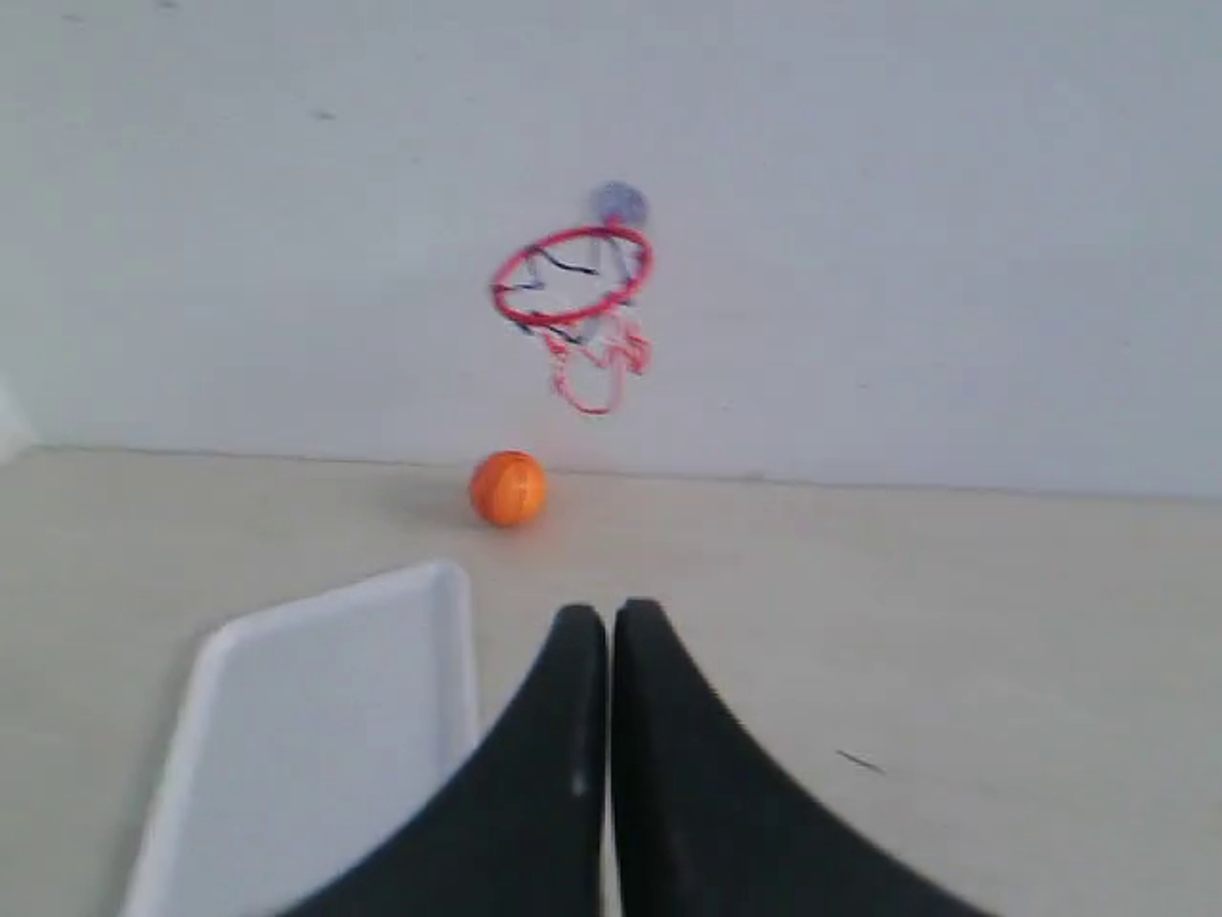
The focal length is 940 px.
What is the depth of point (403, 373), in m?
0.796
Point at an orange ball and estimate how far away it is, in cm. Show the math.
Position in the image: (506, 488)
Edge pixels: (468, 489), (545, 489)
Size in the image = 545 - 468 = 77 px
Actual size ≈ 6.0 cm
Distance = focal length · actual size / size in the image = 940 · 6.0 / 77 = 73.2 cm
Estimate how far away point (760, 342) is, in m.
0.653
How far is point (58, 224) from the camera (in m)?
0.850
